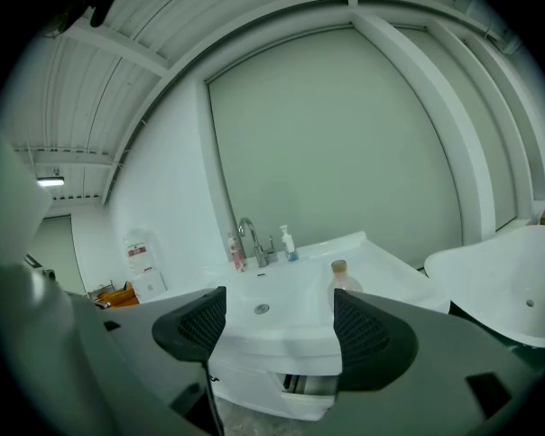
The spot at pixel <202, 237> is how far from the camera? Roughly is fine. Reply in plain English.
I'd estimate 85 cm.

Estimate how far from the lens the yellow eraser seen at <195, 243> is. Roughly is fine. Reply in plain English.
I don't see a yellow eraser.

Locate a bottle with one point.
<341, 278>

